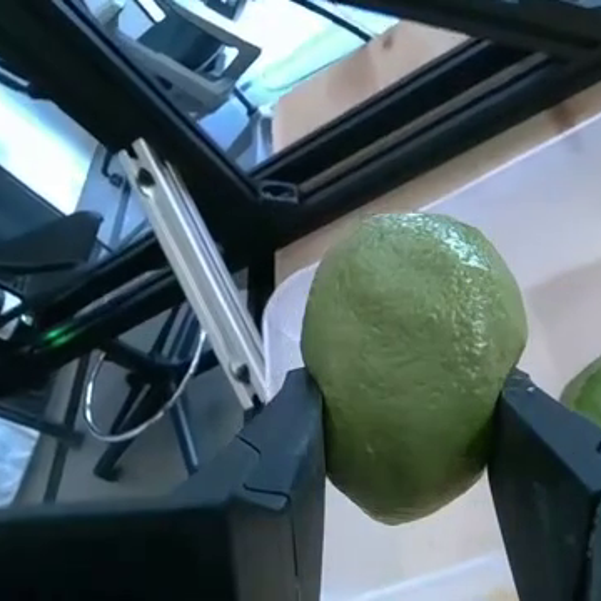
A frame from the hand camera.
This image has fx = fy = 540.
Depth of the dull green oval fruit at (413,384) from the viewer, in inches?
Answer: The camera is 3.5 in from the dull green oval fruit at (413,384).
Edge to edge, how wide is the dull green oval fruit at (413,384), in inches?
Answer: It measures about 1.4 in.
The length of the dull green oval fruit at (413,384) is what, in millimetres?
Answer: Maybe 55 mm.
